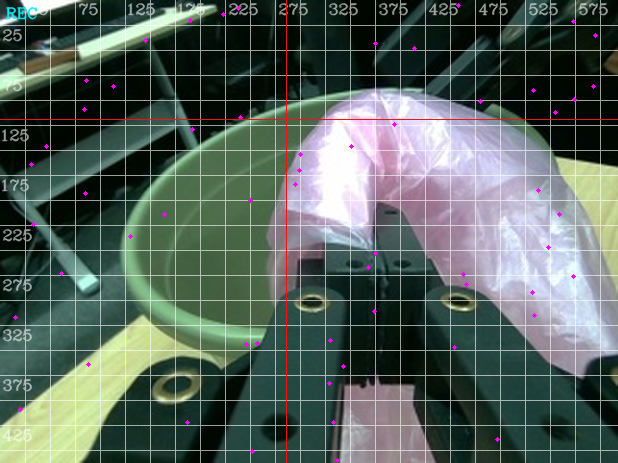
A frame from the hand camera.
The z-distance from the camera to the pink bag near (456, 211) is 12.0 centimetres.
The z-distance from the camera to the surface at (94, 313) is 150.2 centimetres.
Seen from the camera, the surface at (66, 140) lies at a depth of 183.7 centimetres.
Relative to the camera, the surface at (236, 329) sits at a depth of 15.3 centimetres.
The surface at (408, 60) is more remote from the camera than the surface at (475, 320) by 14.9 centimetres.
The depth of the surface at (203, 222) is 28.0 centimetres.
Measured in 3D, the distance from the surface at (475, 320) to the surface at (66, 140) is 211.2 centimetres.
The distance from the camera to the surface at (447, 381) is 6.3 centimetres.
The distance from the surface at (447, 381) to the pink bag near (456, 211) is 6.8 centimetres.
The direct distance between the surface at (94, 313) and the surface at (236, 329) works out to 155.7 centimetres.
